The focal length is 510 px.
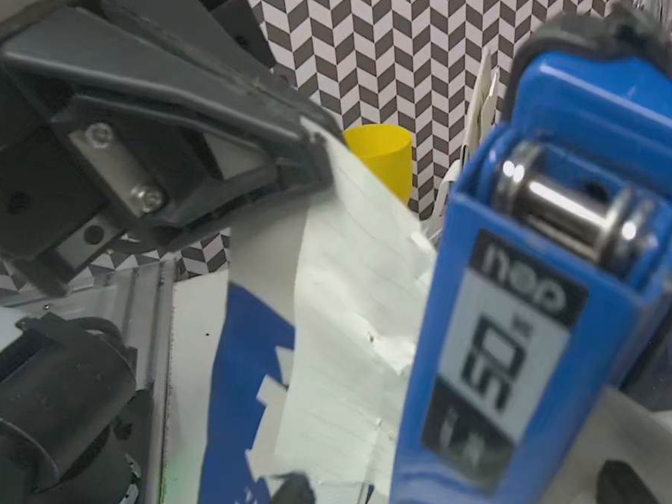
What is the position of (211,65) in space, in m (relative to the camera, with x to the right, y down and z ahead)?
(-0.029, -0.043, 0.125)

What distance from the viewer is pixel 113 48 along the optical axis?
128 millimetres

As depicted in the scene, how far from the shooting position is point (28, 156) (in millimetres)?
152

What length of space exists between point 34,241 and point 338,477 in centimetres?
10.8

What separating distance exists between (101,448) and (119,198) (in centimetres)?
28.3

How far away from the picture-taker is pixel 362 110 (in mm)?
642

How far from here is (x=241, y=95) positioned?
0.12m

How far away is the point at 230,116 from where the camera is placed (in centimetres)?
11.9

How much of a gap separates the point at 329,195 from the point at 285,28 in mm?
505

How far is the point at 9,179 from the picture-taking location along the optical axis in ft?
0.50

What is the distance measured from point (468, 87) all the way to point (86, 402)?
0.54 m

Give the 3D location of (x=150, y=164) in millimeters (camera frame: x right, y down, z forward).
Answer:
(-51, -24, 152)

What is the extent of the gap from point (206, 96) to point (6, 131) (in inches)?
2.42

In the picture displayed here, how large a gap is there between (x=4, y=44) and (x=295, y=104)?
76 mm

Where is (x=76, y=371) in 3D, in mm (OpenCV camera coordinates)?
(-157, 66, 349)

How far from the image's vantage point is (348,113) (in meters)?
0.64

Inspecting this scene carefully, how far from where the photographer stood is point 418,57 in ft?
2.04

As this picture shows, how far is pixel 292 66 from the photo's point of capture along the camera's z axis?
59.6 centimetres
